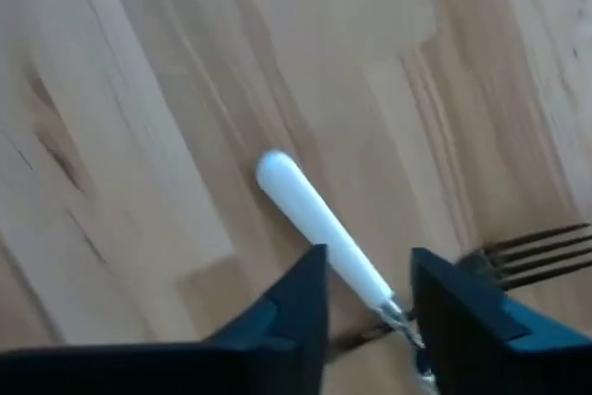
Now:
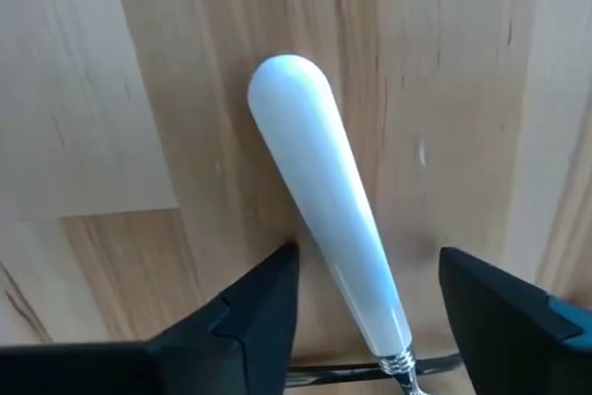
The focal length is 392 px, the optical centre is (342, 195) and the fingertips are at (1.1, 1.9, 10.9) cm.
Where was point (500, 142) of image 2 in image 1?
[391, 161]
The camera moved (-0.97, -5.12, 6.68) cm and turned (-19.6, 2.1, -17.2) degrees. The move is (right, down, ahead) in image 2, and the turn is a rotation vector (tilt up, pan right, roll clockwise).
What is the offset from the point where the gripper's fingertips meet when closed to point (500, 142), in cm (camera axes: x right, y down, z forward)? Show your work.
Same point in image 1: (391, 161)
Lens distortion: small
Corrected for the turn = (391, 161) rotated by (19.6, -2.1, 17.2) degrees = (410, 35)
Parallax in y = 35 - 142 = -107 px
Pixels from centre = 35 - 195 = -160 px
Depth = (focal length * move down - pixels from centre * move ahead) / parallax = (392 * (-5.12) - (-160) * 6.68) / (-107) = (-2007.04 - (-1068.8)) / (-107) = -938.24 / (-107) = 8.8 cm
Right of the camera = (x - centre x) * depth / focal length = (500 - 342) * 8.8 / 392 = 3.5 cm
Down from the camera = (y - centre y) * depth / focal length = (142 - 195) * 8.8 / 392 = -1.2 cm
From the fingertips = (right, down, depth) - fingertips = (3.5, -1.2, 8.8) - (1.1, 1.9, 10.9) = (2.4, -3.1, -2.1) cm
Is that point where the fingertips would close? no
